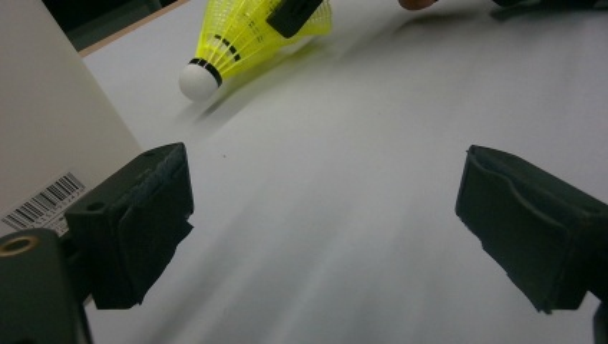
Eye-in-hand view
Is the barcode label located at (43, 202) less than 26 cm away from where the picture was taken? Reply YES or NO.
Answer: YES
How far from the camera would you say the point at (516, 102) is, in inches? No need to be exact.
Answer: 7 in
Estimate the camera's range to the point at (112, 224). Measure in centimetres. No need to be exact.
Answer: 6 cm
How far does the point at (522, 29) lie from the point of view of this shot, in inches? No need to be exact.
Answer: 10 in
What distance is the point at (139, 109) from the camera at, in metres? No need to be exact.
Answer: 0.26 m
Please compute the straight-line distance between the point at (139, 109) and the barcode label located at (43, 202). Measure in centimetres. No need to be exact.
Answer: 16 cm
